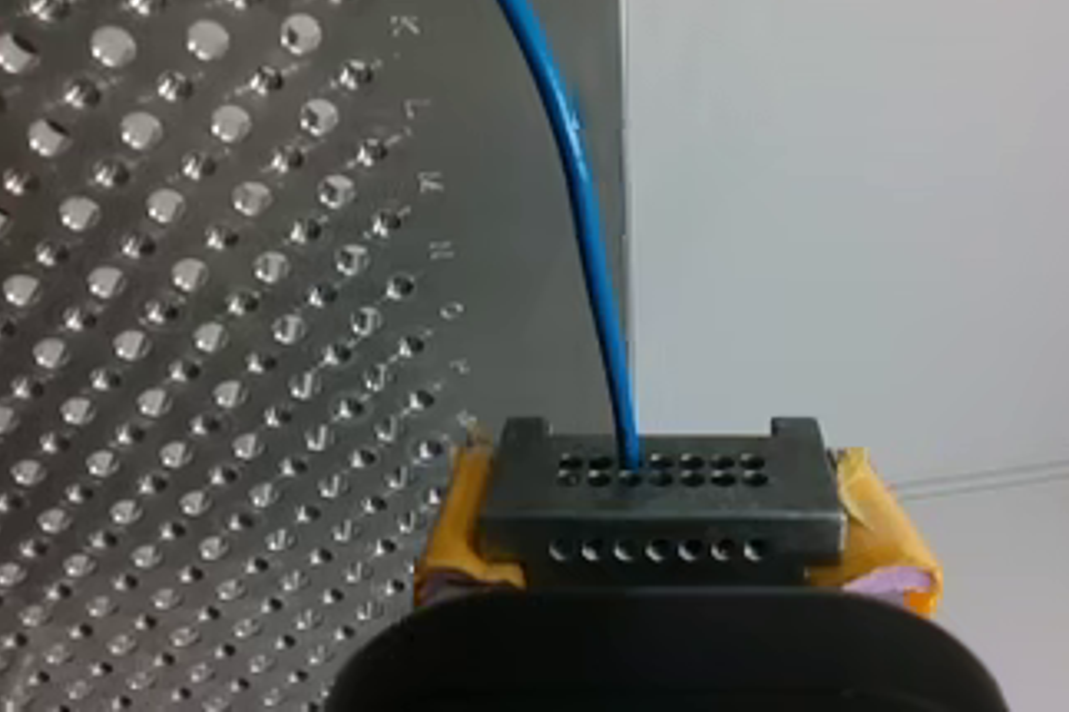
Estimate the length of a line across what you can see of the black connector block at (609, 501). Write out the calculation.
True span ≈ 4.0 cm
Endpoints: (484, 501), (838, 501)
Span in the image = 838 - 484 = 354 px
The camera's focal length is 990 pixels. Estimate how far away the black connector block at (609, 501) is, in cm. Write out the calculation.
Depth = focal length * true span / span in the image = 990 * 4.0 / 354 = 11.2 cm
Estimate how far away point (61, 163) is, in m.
0.23
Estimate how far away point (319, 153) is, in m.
0.24
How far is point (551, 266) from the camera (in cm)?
27.2
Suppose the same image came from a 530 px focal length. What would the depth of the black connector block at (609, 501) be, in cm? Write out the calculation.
Depth = focal length * true span / span in the image = 530 * 4.0 / 354 = 6.0 cm
